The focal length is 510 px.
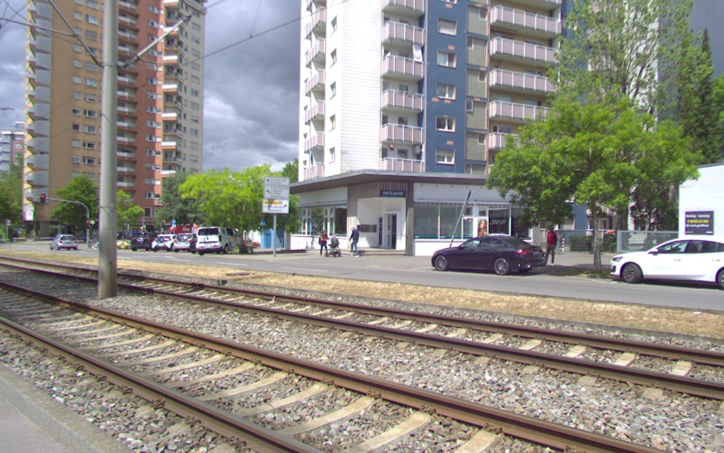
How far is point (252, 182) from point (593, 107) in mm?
26388

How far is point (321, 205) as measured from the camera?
125 feet

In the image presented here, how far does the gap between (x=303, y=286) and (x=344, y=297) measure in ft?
9.50

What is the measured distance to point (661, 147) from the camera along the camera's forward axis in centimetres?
1585

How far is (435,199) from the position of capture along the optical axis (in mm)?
31411

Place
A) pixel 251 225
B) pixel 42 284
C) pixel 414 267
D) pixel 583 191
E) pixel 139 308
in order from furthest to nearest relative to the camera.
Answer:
pixel 251 225, pixel 414 267, pixel 583 191, pixel 42 284, pixel 139 308

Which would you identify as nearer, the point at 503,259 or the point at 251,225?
the point at 503,259

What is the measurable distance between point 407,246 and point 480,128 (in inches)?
753

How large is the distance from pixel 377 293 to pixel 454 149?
1328 inches

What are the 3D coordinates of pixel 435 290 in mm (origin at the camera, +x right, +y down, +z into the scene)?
(1921, 1615, 13212)

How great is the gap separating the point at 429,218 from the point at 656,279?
17.0 metres

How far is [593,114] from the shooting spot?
55.4ft

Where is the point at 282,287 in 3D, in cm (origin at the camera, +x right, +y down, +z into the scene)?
(-214, 160, 1396)

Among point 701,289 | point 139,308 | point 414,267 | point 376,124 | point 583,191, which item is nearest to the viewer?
point 139,308

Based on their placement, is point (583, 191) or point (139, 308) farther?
point (583, 191)

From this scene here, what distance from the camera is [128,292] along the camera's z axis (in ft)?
46.4

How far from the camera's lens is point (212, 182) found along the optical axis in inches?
1426

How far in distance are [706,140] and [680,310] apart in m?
34.6

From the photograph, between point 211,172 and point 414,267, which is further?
point 211,172

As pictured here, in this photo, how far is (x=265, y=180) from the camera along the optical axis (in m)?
31.2

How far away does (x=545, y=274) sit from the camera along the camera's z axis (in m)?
19.3

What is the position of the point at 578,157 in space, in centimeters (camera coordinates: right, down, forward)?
(732, -225, 1682)

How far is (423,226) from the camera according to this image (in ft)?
102
